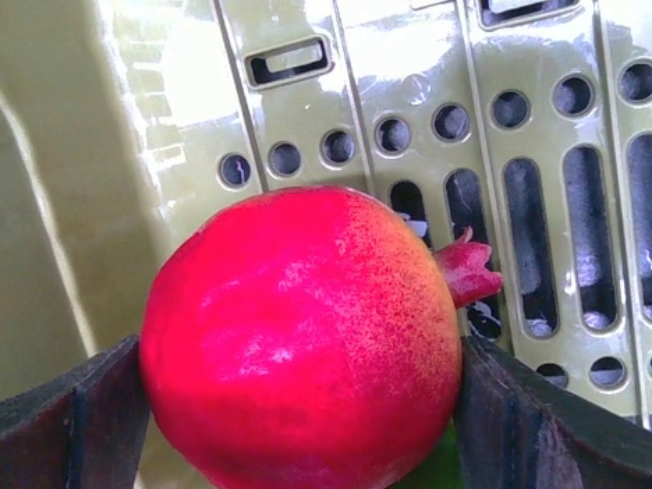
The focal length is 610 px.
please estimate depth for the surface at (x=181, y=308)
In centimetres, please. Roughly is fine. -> 12 centimetres or so.
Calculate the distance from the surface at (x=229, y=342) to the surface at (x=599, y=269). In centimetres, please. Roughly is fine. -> Estimated: 11 centimetres.
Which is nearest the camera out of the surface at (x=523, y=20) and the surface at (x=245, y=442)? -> The surface at (x=245, y=442).
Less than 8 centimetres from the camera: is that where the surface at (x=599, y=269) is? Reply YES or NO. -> NO.
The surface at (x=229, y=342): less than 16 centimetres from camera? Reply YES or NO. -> YES.
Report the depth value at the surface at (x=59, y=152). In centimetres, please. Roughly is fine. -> Roughly 16 centimetres.
